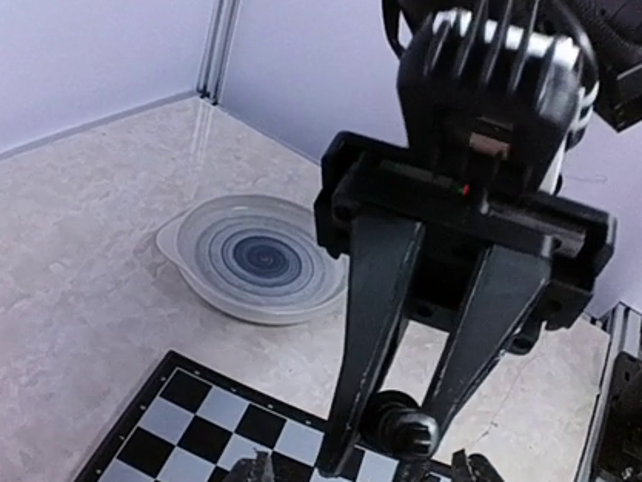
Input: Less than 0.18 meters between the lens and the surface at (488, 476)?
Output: Yep
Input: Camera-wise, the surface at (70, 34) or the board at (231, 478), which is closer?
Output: board at (231, 478)
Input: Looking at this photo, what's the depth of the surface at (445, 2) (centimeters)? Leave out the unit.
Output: 19.0
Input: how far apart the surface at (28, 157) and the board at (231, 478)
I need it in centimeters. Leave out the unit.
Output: 63.1
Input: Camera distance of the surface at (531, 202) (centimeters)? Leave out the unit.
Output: 15.8
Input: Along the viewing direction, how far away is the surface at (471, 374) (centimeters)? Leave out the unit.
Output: 13.9
